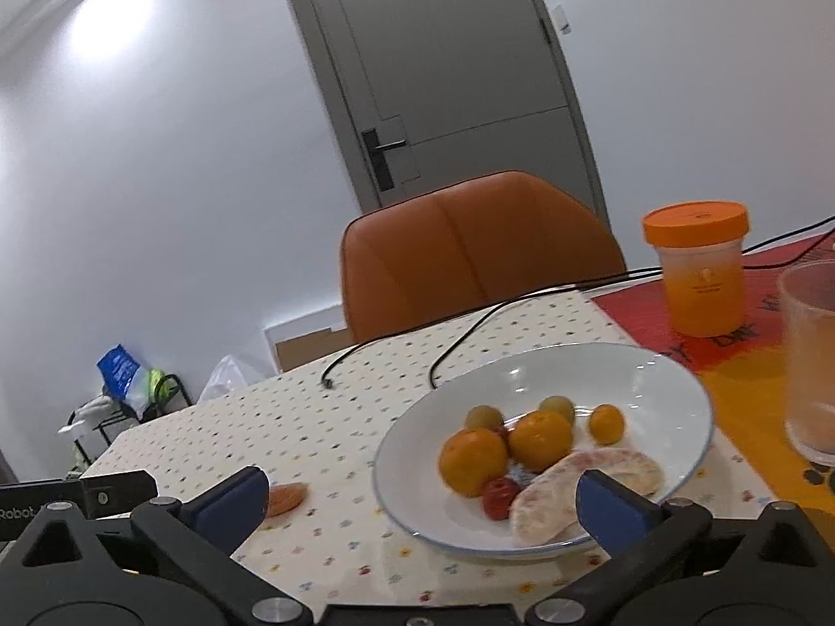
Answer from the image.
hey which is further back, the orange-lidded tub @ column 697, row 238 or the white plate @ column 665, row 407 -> The orange-lidded tub is farther.
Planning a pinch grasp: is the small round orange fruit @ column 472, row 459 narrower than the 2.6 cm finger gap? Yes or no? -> no
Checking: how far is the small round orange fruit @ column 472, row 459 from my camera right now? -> That's 27.5 cm.
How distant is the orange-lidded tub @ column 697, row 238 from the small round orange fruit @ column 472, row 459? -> Around 25.7 cm.
